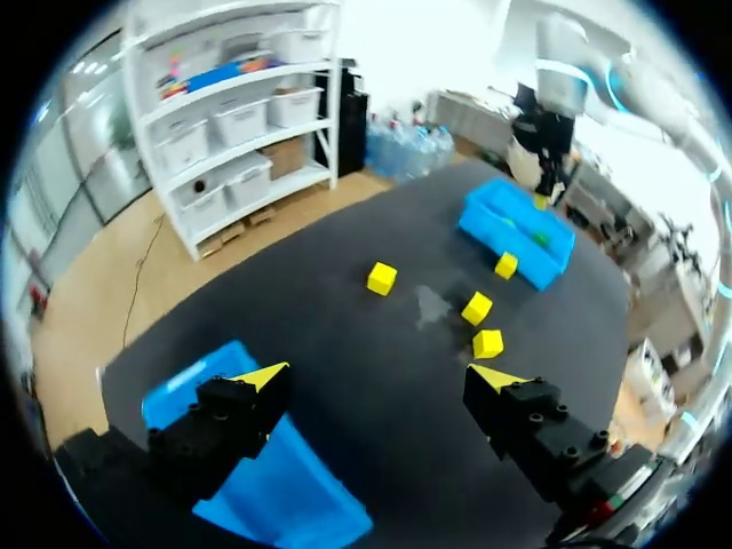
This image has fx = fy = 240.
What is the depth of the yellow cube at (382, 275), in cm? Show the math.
True span ≈ 4.3 cm
Endpoints: (375, 292), (388, 265)
Span in the image = √((388 - 375)² + (292 - 265)²) = 30 px
Depth = focal length · true span / span in the image = 240 · 4.3 / 30 = 34.4 cm
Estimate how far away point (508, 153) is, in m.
1.40
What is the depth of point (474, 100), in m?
1.81
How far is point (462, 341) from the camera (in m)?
0.32
